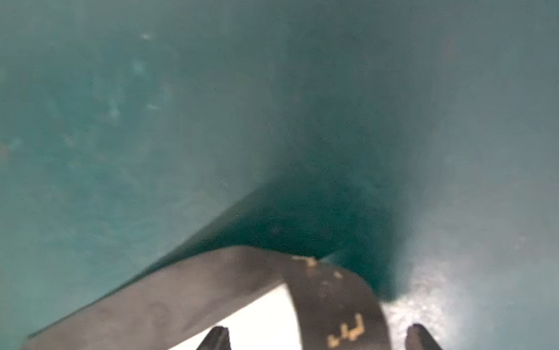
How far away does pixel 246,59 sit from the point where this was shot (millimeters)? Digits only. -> 98
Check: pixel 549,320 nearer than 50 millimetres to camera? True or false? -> false
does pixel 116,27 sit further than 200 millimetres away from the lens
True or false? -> false
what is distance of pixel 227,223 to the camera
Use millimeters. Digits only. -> 111
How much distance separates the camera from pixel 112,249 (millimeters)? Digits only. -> 118
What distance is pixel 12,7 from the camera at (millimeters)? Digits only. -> 102
